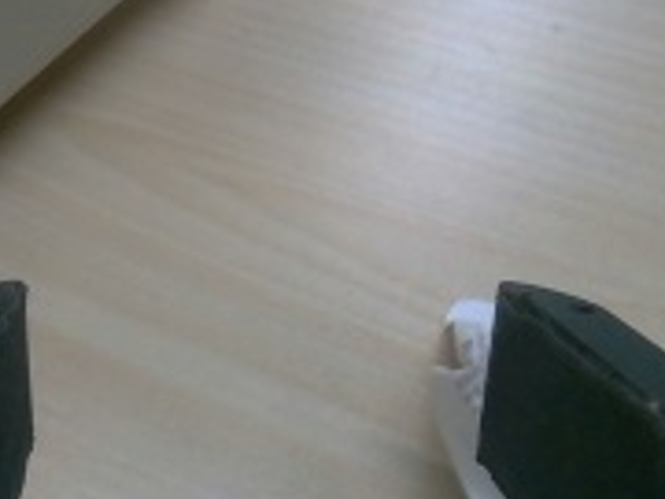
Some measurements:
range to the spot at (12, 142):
21 cm.
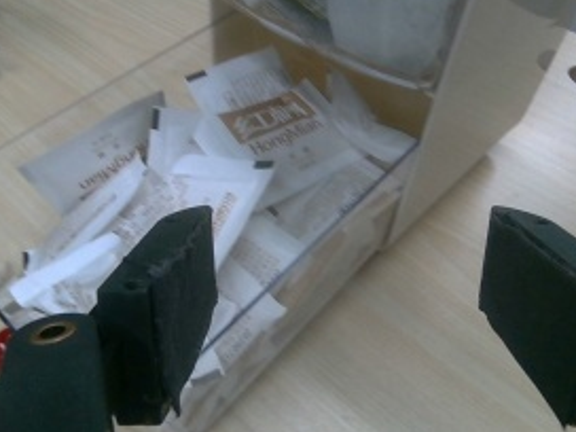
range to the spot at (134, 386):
7 cm.
